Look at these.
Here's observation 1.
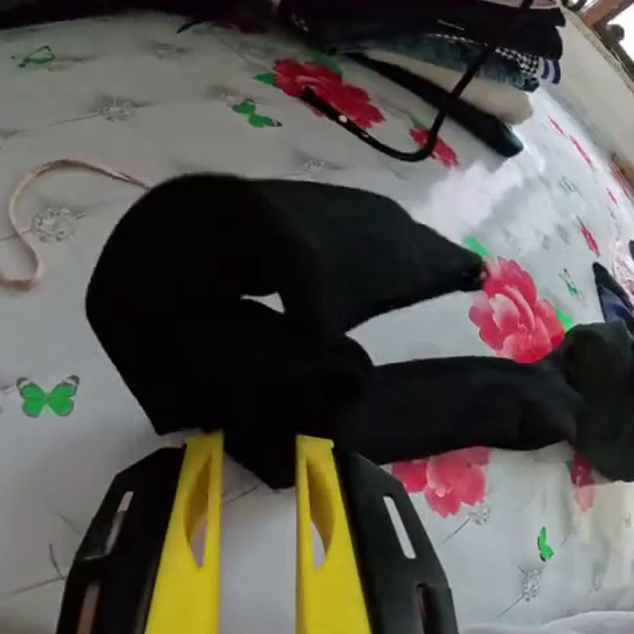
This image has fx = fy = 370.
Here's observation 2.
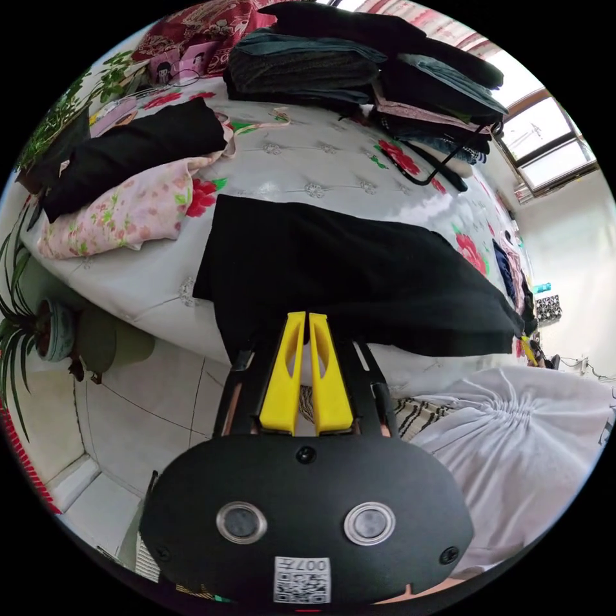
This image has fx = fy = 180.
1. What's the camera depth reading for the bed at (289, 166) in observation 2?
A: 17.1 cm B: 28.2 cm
B
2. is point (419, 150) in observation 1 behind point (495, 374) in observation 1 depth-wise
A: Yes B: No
A
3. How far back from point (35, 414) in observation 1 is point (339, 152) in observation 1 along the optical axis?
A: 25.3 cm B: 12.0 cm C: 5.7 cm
A
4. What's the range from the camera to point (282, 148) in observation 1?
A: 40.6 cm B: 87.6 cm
A
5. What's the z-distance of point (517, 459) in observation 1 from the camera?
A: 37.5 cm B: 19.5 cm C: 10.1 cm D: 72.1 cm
A
